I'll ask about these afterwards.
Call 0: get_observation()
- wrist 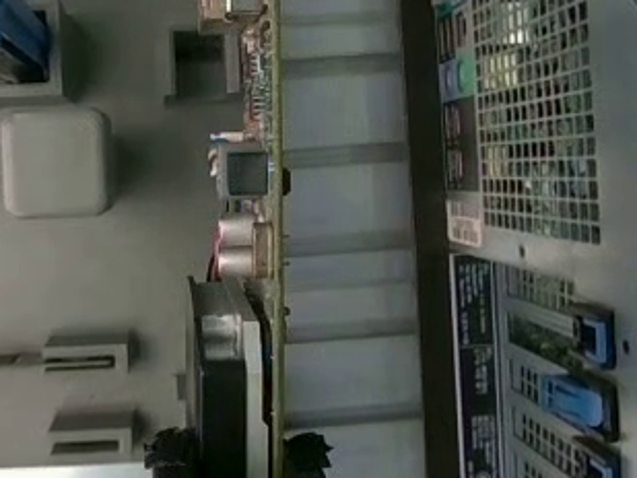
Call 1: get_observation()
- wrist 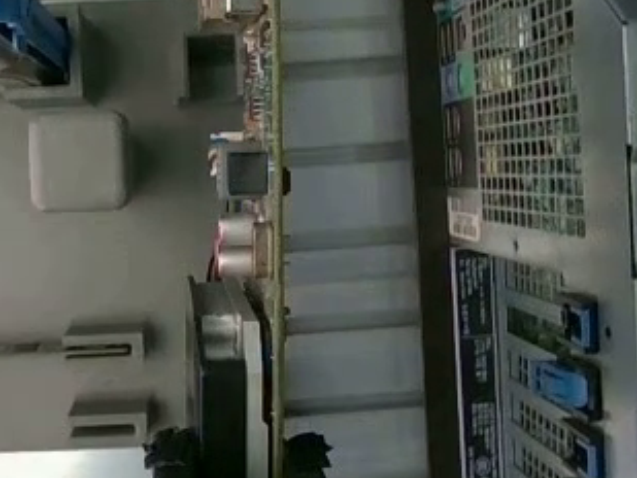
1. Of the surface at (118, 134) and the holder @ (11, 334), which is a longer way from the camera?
The holder @ (11, 334)
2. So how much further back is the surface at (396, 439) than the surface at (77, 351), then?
5.4 cm
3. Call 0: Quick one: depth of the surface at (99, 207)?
21.3 cm
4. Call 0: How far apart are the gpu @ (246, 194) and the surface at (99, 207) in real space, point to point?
7.5 cm
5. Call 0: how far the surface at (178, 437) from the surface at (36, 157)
9.7 cm
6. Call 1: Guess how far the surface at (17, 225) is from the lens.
36.0 cm
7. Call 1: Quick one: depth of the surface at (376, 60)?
38.5 cm
